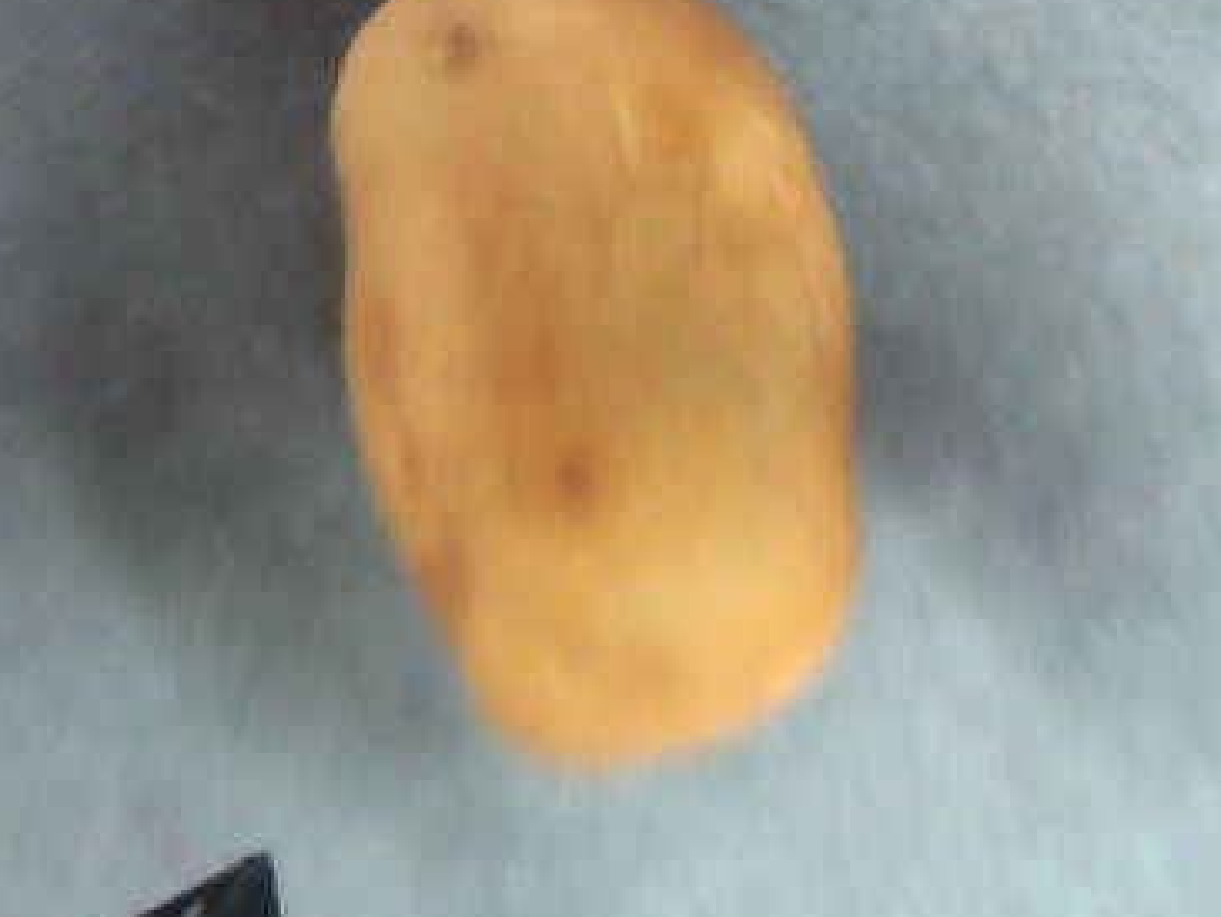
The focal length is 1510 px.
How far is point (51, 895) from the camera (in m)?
0.207
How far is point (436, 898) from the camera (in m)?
0.209
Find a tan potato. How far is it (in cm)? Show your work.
Position in the image: (593, 259)
Edge pixels: (346, 364), (847, 334)
Span in pixels = √((847 - 346)² + (364 - 334)²) = 502 px
Physical span ≈ 5.6 cm
Depth = focal length × physical span / span in pixels = 1510 × 5.6 / 502 = 16.8 cm
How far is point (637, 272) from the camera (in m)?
0.160
